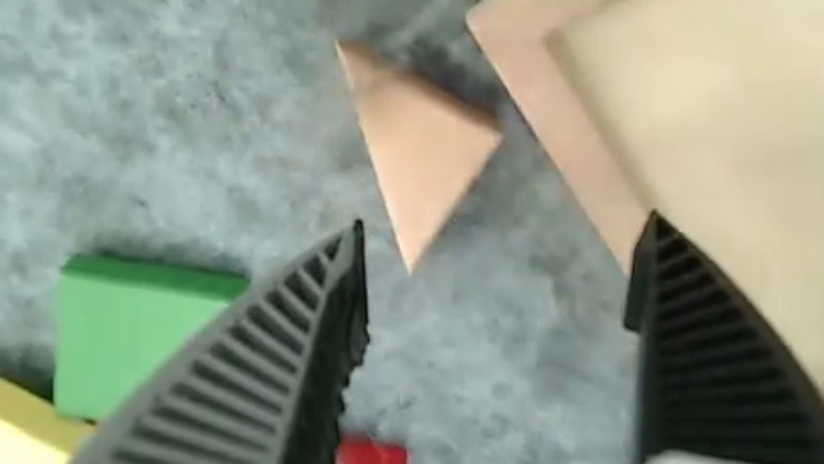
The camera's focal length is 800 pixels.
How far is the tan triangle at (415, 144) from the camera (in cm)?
14.7
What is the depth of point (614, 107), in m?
0.151
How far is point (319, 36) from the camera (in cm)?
14.7
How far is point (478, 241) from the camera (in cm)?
16.2
